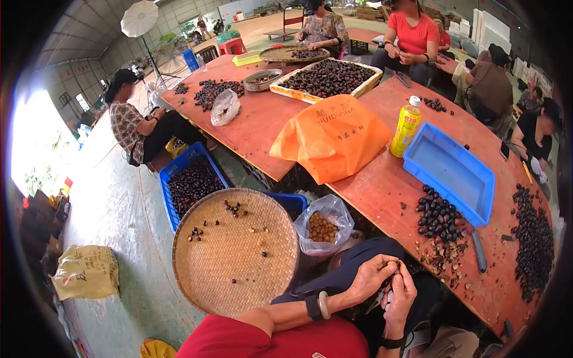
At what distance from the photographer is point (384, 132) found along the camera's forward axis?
544 millimetres

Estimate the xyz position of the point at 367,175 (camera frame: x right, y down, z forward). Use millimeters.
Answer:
(222, -2, 510)

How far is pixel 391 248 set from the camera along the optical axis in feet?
1.145

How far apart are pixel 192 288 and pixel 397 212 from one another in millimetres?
817

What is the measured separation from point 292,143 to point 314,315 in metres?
0.450

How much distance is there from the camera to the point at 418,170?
0.440m

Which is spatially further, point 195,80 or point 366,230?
point 195,80

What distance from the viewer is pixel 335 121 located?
533 millimetres

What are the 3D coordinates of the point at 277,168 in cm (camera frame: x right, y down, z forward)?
(-4.7, -2.6, 62.2)

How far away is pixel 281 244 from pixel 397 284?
0.483 m

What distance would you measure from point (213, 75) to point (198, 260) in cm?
134.0

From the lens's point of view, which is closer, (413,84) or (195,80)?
(413,84)

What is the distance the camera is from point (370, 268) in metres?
0.309

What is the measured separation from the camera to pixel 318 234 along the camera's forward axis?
28.61 inches

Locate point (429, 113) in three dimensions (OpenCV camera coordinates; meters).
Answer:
(0.600, -0.275, 0.599)

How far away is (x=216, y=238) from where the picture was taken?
732 millimetres

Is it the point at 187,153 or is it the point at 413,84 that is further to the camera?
the point at 187,153

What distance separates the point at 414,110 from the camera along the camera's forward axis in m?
0.397

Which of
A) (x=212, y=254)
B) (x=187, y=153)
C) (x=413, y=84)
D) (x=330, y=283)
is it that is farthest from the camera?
(x=187, y=153)

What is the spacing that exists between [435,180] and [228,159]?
3.807 feet

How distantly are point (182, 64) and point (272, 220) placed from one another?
310.6cm

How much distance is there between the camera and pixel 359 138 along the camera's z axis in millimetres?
523

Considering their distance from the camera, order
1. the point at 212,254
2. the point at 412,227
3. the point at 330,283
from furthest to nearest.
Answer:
the point at 212,254, the point at 412,227, the point at 330,283
